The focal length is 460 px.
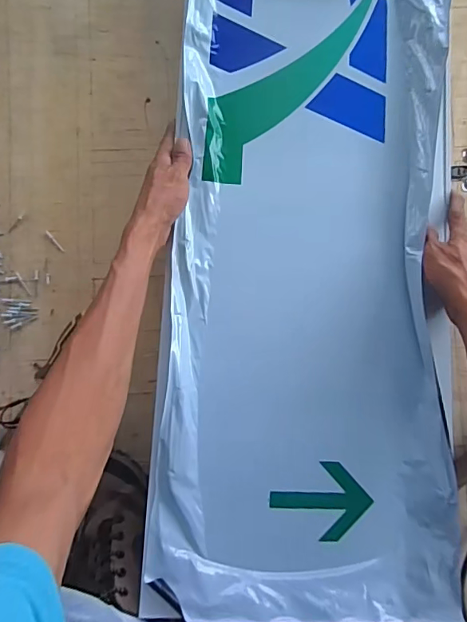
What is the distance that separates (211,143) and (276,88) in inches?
4.22

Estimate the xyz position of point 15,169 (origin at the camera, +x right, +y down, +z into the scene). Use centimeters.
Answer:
(-28.4, -19.4, 58.5)

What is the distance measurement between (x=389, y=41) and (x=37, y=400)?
1.779 ft

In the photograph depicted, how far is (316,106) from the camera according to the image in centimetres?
51.9

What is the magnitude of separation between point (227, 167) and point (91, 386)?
28.0 cm

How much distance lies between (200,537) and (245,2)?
1.974 feet

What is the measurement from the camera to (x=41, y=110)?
0.576 meters

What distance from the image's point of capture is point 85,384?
381mm

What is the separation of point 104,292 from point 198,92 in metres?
0.256

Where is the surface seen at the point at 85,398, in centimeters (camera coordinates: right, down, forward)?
(-11.5, 6.1, 37.9)

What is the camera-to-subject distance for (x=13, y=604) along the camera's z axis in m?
0.260

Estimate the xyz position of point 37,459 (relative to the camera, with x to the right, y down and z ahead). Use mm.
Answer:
(-134, 95, 340)

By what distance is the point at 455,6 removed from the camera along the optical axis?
55.3 centimetres

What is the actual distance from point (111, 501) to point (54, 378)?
0.260 metres

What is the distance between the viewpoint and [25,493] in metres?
0.325

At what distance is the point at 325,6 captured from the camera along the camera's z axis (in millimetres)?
508

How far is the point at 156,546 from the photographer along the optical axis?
20.16 inches

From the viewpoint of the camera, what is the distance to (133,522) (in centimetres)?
56.4
